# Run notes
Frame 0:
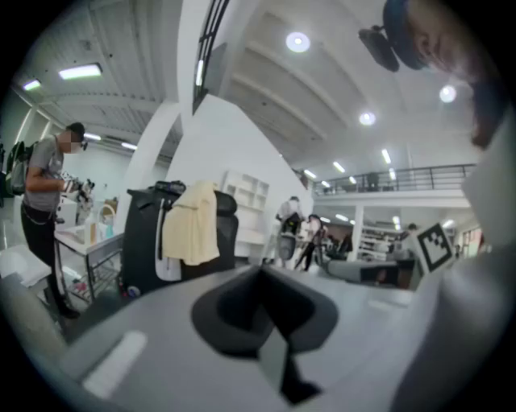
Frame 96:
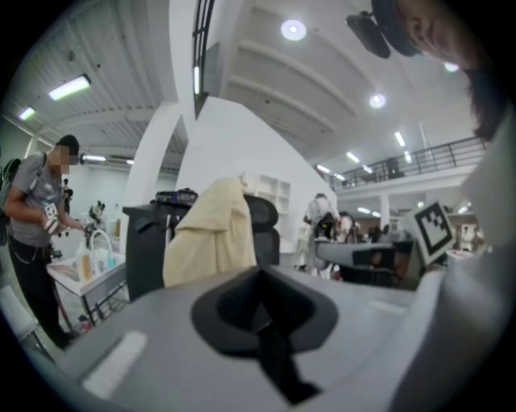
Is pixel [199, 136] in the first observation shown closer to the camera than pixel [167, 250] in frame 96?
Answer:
No
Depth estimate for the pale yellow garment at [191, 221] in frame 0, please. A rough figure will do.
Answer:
0.6 m
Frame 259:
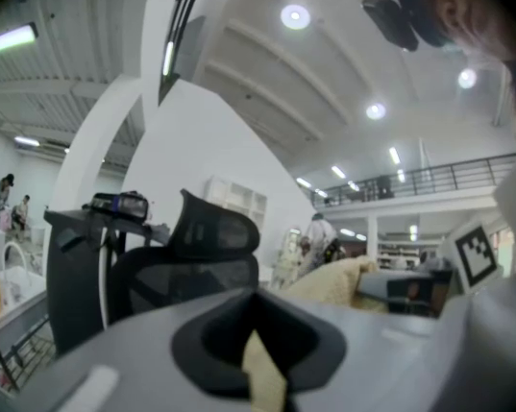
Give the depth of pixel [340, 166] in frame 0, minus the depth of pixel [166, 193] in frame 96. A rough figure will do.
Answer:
4.4 m
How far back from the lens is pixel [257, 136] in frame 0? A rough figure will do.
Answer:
2.8 m
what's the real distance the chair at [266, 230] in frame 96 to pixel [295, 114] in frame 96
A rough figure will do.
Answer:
6.0 m
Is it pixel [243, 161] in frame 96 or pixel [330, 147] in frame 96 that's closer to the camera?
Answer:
Pixel [243, 161] in frame 96
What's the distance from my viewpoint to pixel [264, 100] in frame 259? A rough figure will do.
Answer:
4.6 m
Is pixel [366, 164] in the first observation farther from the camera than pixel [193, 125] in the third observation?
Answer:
Yes
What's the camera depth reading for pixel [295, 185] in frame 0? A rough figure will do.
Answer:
3.3 m
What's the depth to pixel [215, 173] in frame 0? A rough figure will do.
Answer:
2.4 m
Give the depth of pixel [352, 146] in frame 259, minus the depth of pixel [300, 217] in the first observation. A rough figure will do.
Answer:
3.0 m
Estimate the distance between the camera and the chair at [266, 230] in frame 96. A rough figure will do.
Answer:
0.6 m
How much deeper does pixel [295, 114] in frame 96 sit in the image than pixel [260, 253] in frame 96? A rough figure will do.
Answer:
4.0 m
